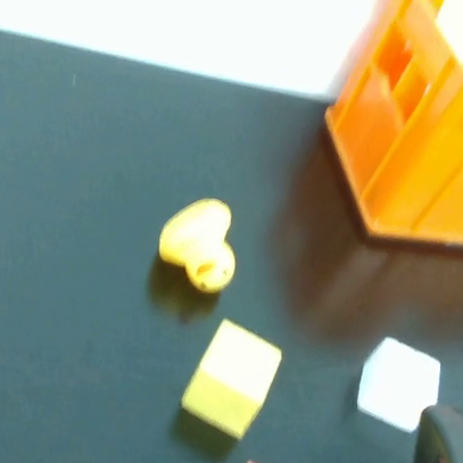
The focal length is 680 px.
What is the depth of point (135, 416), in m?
0.360
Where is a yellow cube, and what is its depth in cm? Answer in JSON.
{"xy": [225, 393], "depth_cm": 35.1}
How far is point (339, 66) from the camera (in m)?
0.599
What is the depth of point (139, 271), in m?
0.426
